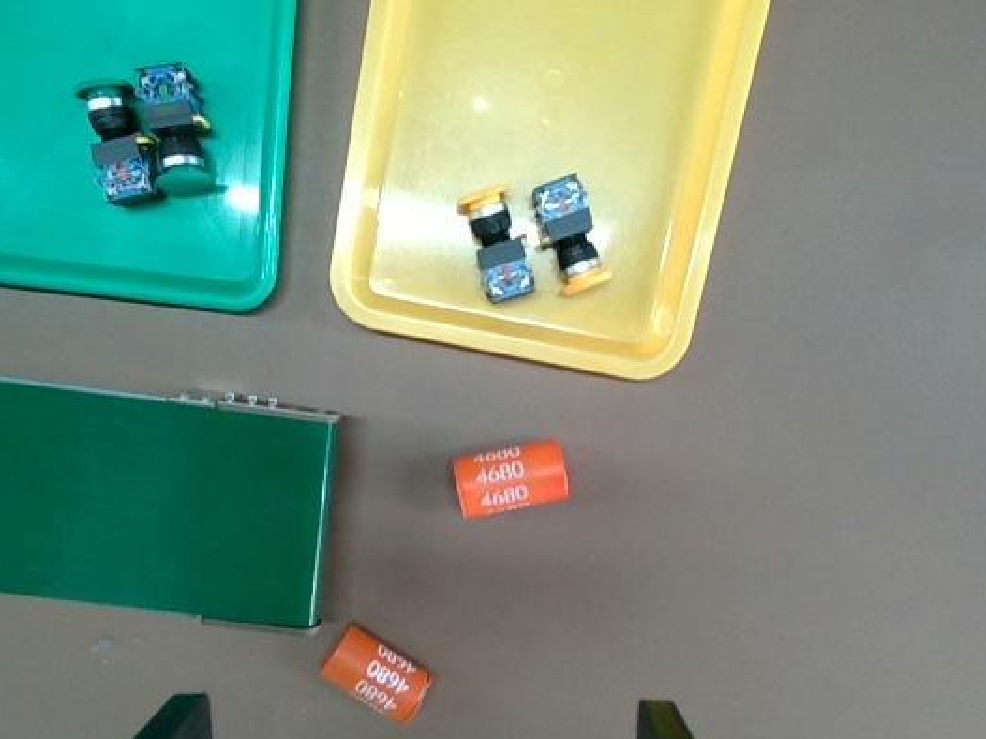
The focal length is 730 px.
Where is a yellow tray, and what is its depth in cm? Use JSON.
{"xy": [518, 92], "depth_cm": 52.1}
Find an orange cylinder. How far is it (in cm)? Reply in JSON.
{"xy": [364, 666], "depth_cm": 56.1}
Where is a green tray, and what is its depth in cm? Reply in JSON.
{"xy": [14, 211], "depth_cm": 52.8}
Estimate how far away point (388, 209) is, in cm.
53.3
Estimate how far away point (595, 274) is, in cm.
52.3
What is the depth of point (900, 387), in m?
0.57
